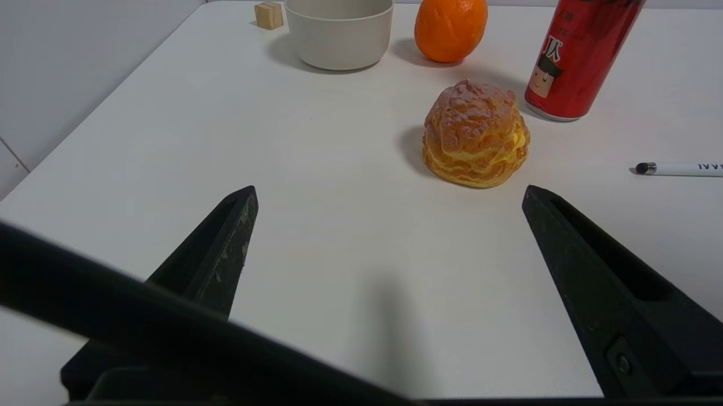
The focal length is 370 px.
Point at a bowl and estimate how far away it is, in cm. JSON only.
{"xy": [340, 29], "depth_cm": 34.1}
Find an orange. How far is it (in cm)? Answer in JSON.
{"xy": [450, 24], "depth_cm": 35.7}
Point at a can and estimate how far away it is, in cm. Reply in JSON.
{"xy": [591, 26], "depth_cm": 26.2}
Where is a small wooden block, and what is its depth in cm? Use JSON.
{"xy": [269, 17], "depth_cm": 46.1}
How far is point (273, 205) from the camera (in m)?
0.244
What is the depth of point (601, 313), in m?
0.081
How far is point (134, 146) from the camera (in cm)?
29.0
